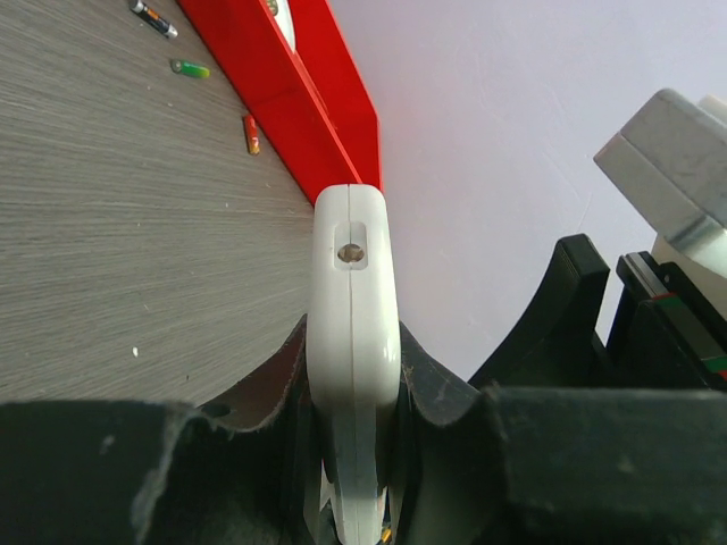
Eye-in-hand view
How far is point (584, 332) beyond point (588, 474) as seen from the camera? [millimetres]
Answer:
136 mm
How far is point (219, 348) from me, looking through this camera? [millimetres]
Answer:
332 mm
How far do you reckon point (588, 474) is from point (377, 384)? [millimetres]
Answer:
48 mm
What's the z-distance of point (474, 76) from the camera? [millimetres]
Answer:
729 mm
Between point (219, 348) and point (648, 256), what's the distance? [millimetres]
Answer:
280 mm
What depth would a depth sensor at the camera report for point (377, 384)? [millimetres]
Answer:
78 mm
